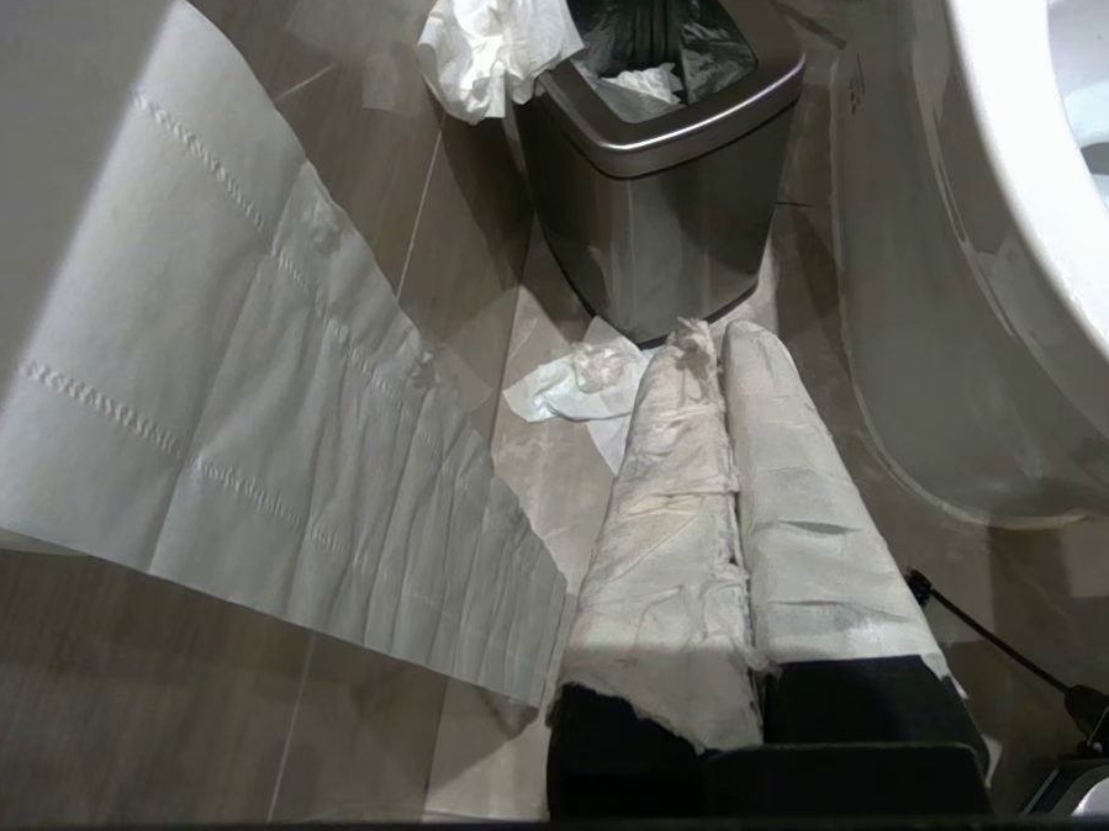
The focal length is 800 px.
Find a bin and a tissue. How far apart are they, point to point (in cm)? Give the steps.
Bin: pixel (653, 173), depth ≈ 55.5 cm
Tissue: pixel (498, 33), depth ≈ 55.6 cm
Offset in the image plane ≈ 14.6 cm
Depth offset = 55.6 − 55.5 = 0.1 cm
Straight-line distance = √(offset in the image plane² + depth offset²) = √(14.6² + 0.1²) = 14.6 cm
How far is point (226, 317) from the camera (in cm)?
17.2
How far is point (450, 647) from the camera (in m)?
0.357
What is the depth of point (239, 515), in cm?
18.3
